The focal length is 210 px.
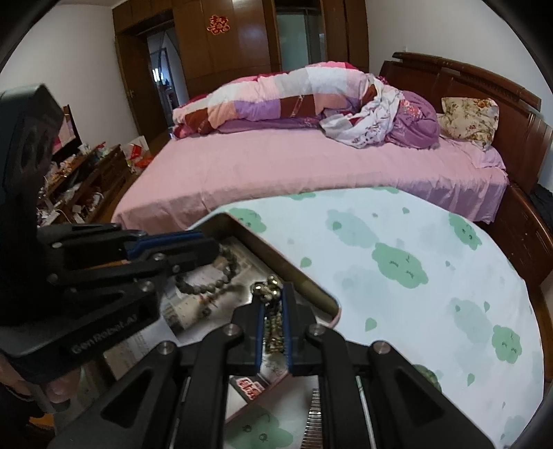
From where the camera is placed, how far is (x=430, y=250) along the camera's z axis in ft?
0.632

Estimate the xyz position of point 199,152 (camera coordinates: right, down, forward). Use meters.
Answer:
(-0.303, -0.364, 0.834)

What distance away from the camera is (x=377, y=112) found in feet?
2.338

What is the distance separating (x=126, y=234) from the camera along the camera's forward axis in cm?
11.6

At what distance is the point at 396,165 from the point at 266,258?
0.685 m

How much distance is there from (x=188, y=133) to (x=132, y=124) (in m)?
2.257

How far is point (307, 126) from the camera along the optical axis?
888 mm

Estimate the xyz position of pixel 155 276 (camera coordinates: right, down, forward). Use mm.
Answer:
(-55, 20, 91)

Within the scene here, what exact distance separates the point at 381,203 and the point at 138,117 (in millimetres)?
3456

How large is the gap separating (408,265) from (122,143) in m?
3.130

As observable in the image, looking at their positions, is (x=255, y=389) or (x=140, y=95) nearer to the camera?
(x=255, y=389)

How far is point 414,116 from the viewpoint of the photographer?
2.184ft

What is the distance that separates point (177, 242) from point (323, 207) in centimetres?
19.0

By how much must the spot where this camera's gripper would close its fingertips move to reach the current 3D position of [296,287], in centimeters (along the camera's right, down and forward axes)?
(2.2, 0.9, 5.3)

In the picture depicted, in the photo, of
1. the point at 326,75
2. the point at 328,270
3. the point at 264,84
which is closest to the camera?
the point at 328,270

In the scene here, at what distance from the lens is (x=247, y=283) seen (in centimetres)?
19.9

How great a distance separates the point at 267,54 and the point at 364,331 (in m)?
3.109

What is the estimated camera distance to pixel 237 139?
86.6cm

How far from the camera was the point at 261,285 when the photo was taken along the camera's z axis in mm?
116

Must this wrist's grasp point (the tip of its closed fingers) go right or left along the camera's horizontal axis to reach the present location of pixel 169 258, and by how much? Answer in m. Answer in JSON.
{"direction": "left", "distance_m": 0.057}

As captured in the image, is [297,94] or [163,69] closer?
[297,94]

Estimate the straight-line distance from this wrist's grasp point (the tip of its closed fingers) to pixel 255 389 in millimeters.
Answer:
82

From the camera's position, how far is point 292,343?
75 mm

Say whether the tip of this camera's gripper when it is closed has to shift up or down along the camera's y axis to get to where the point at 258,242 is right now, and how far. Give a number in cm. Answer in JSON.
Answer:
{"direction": "up", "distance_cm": 3.0}

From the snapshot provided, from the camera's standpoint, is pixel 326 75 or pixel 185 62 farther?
pixel 185 62

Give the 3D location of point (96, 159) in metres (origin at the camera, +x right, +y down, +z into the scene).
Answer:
(-1.586, -0.700, 1.364)

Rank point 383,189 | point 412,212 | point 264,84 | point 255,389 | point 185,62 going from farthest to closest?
point 185,62
point 264,84
point 383,189
point 412,212
point 255,389
